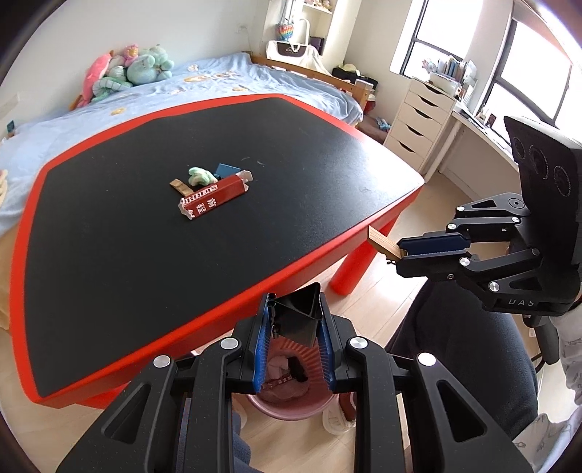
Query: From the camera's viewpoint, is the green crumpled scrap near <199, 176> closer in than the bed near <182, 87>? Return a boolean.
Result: True
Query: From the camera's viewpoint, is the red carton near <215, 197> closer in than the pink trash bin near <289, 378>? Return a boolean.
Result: True
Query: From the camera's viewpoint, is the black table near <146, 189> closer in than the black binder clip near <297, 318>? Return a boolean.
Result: False
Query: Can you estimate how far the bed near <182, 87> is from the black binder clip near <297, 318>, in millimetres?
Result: Roughly 1121 mm.
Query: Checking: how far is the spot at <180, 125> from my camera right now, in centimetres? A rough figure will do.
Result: The camera is 36 cm from the spot at <180, 125>.
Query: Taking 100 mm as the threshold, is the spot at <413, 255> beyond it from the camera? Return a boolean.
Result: True
